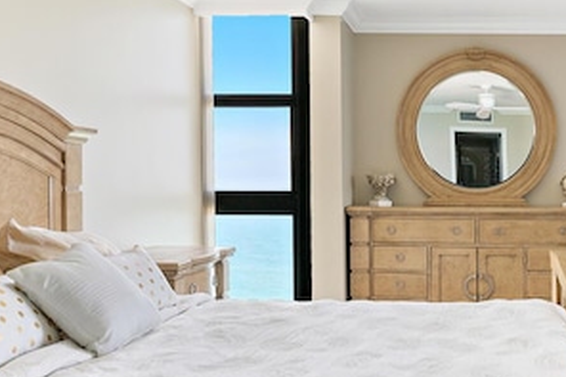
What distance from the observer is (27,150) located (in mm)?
3202

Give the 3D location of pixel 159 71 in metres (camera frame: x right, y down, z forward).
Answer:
(-0.72, -0.70, 4.89)

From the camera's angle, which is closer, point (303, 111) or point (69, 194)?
point (69, 194)

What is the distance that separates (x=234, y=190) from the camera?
5.78m

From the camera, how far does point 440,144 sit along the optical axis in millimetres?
5818

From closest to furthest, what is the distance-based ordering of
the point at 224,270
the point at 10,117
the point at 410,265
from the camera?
the point at 10,117 < the point at 224,270 < the point at 410,265

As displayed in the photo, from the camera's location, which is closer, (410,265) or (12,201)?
(12,201)

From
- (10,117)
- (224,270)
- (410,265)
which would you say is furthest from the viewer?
(410,265)

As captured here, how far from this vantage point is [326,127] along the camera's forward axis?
17.6ft

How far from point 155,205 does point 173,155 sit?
17.3 inches

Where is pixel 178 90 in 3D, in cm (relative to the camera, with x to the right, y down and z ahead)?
(-65, -62, 521)

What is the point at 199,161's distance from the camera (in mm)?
5620

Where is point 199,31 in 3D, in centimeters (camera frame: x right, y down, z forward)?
(-55, -108, 560)

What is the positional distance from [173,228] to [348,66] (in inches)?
71.1

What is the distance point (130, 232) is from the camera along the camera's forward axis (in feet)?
14.4

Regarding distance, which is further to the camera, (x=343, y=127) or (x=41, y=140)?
(x=343, y=127)

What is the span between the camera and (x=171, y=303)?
295cm

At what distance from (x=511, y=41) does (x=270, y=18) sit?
71.4 inches

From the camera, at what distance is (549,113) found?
18.6 feet

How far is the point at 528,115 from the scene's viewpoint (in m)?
5.72

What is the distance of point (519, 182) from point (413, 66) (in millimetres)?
1201

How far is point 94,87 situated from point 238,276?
2.17 metres

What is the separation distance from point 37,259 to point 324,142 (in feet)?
10.0
